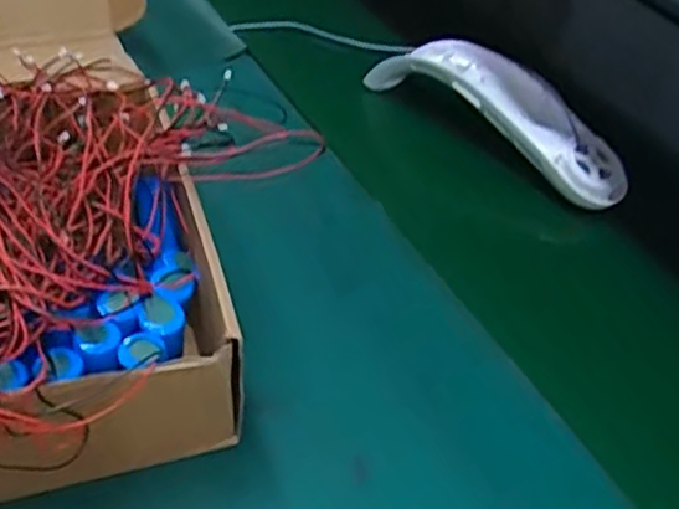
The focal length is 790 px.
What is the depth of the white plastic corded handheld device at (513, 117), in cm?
54.2
